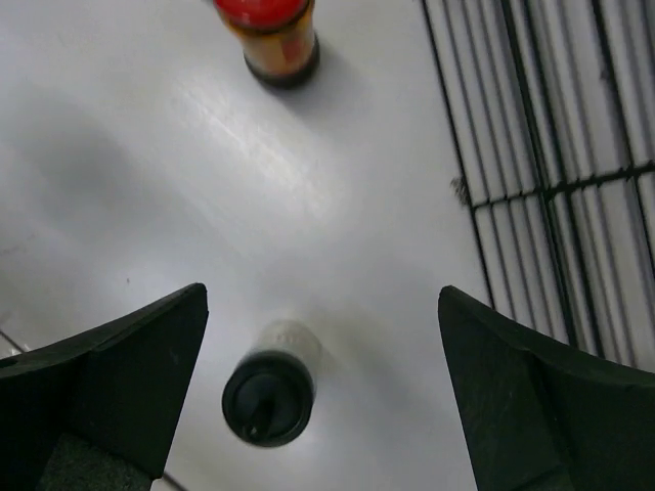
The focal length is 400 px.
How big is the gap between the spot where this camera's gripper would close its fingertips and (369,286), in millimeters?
238

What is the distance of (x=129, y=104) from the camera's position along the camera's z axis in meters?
0.380

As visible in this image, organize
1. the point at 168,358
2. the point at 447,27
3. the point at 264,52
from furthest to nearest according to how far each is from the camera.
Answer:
the point at 447,27 > the point at 264,52 > the point at 168,358

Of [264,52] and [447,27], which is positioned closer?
[264,52]

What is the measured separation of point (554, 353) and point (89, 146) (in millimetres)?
426

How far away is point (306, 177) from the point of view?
0.381 m

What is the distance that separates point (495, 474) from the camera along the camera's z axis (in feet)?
0.308

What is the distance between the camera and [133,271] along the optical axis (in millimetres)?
383

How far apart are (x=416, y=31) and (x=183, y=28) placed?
0.221m

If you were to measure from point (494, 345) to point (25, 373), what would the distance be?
0.094 meters

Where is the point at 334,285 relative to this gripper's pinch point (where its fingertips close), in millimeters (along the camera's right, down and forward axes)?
(4, 22, 234)

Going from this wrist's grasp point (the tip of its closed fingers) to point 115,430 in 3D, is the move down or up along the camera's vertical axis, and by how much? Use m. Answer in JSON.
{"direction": "down", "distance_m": 0.024}

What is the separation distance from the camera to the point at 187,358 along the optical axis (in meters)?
0.131

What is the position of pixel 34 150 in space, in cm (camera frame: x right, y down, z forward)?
(-29.0, -8.8, 38.1)

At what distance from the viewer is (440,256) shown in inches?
15.05

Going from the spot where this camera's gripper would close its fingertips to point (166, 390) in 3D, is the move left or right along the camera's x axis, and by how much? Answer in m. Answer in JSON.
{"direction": "left", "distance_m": 0.044}

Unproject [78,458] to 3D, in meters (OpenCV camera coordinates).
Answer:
(-0.051, 0.043, 0.078)

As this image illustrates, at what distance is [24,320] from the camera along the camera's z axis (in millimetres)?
383

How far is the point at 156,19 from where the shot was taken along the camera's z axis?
0.379 metres

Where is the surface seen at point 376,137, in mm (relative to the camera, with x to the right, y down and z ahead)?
(37, -99, 381)

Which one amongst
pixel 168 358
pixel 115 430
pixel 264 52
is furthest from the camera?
pixel 264 52

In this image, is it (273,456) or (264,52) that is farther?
(273,456)

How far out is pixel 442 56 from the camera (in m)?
0.378

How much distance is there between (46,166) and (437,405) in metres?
0.440

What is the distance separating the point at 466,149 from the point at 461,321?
0.294m

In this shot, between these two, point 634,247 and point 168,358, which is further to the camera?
point 634,247

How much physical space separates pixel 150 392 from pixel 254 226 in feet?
0.927
